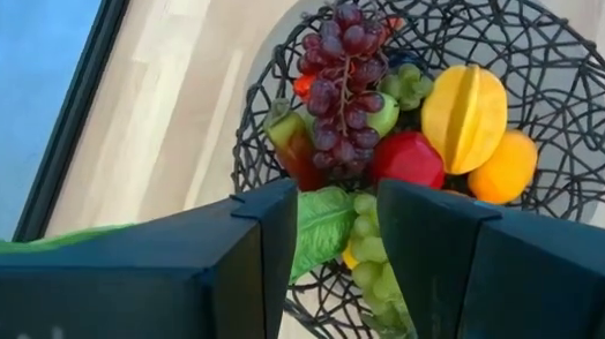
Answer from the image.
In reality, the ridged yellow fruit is 7 cm wide.
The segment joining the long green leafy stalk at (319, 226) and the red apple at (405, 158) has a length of 10 cm.
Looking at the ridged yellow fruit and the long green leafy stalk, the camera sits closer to the long green leafy stalk.
